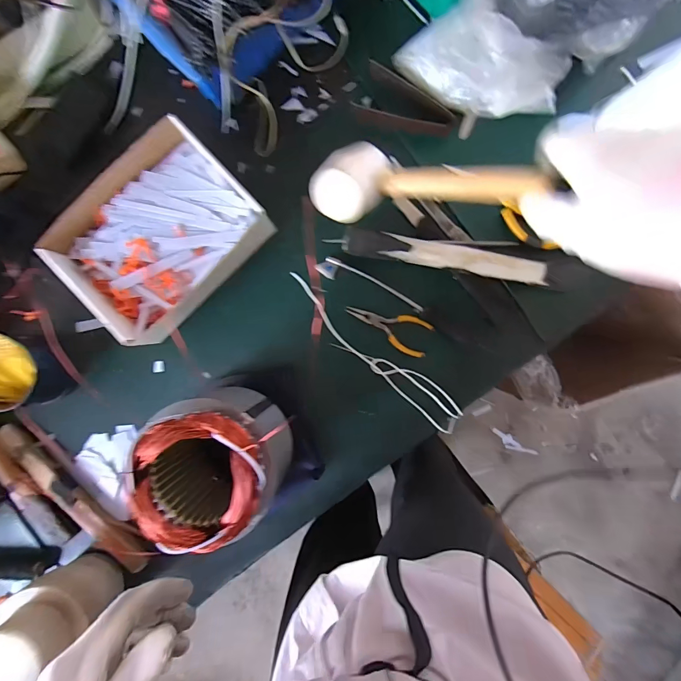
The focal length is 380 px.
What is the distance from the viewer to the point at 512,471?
1.30 m

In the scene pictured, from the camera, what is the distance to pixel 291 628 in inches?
17.07

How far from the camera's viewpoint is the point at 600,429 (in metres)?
1.30

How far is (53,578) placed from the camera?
1.672 feet

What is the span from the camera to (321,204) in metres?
0.31

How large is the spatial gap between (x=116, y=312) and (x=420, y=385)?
424mm

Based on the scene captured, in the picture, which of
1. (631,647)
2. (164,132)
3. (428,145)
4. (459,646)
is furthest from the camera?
(631,647)

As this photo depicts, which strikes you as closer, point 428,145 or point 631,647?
point 428,145

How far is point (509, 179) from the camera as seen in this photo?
0.27m

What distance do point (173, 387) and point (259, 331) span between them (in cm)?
15.4

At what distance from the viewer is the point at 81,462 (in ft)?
1.80

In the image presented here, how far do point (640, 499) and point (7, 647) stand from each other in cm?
168.3

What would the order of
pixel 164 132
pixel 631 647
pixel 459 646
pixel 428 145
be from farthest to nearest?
pixel 631 647 > pixel 428 145 > pixel 164 132 > pixel 459 646

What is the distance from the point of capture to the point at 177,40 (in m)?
0.46

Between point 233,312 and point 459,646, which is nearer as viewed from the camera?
point 459,646

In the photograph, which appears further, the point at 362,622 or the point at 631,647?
the point at 631,647

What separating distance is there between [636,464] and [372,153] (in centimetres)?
150.8

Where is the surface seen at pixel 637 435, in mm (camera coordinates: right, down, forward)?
(1029, 330, 1306)

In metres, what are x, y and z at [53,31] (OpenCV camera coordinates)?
(-0.377, -0.407, 0.497)

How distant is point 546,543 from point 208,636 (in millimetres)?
1178

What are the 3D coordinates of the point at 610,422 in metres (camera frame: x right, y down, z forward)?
(0.934, 0.283, 1.303)

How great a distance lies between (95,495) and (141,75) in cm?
59.5

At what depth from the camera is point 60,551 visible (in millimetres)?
555
